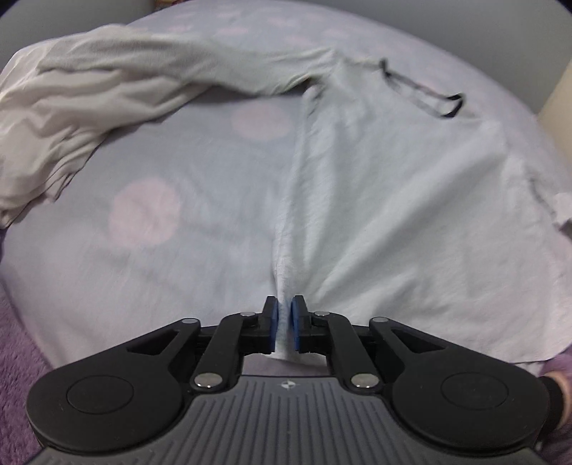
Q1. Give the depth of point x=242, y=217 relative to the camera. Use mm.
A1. 215 mm.

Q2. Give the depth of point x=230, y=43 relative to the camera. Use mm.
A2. 407 mm.

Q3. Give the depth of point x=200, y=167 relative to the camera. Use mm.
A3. 236 mm.

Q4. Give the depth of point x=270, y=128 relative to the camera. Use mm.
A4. 281 mm.

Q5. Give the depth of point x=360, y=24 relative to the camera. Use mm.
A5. 690 mm.

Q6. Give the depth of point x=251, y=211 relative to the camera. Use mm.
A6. 219 mm.

